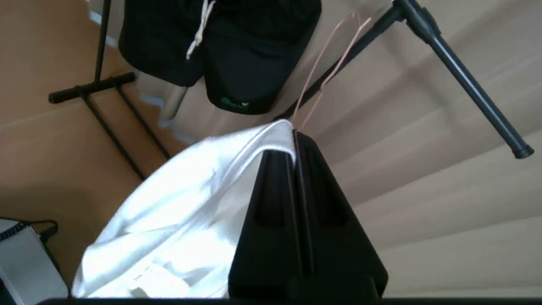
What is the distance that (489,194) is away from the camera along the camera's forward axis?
2.295 feet

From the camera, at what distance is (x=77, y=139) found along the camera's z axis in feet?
4.035

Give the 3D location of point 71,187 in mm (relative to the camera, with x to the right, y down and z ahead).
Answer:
(-833, 144, 1135)

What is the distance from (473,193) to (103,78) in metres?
1.648

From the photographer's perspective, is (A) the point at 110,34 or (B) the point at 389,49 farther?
(A) the point at 110,34

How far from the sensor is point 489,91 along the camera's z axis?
0.617 meters

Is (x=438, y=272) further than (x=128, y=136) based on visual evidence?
No

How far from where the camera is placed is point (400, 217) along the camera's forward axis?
0.902 meters

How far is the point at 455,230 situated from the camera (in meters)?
0.798

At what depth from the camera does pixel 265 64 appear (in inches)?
31.29

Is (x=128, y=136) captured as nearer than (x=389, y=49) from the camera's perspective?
No

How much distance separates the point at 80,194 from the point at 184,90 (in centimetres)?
62.2

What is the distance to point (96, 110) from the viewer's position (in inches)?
51.83

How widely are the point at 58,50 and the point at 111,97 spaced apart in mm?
342

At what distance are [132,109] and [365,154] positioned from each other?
3.869 ft

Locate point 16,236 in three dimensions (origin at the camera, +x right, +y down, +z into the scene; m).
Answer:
(-0.699, 0.230, 0.743)

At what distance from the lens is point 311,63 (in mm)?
842

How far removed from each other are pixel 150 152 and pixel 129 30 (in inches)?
31.53

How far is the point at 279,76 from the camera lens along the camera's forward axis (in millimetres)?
816

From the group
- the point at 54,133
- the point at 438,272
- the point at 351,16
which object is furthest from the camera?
the point at 54,133

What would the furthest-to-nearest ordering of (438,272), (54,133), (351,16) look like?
1. (54,133)
2. (438,272)
3. (351,16)

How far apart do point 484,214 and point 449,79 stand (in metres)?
0.381

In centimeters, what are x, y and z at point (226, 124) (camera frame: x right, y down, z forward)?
(-19.0, -12.8, 120.1)
